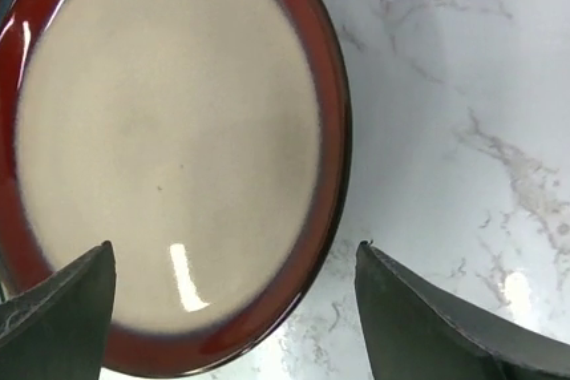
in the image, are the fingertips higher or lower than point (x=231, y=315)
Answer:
higher
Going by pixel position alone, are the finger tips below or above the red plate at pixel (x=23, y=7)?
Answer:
below
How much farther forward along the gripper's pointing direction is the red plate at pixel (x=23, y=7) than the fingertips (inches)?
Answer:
6.2
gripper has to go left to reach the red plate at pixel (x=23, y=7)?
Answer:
yes
